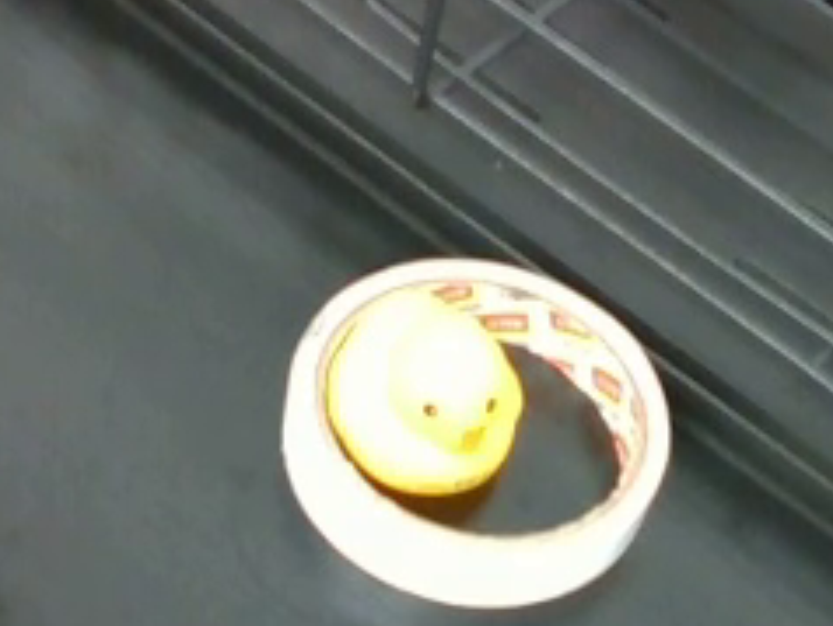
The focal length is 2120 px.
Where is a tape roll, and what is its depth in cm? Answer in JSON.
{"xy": [449, 568], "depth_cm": 48.9}
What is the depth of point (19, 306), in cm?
51.3
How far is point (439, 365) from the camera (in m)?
0.490
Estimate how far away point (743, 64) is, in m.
0.605
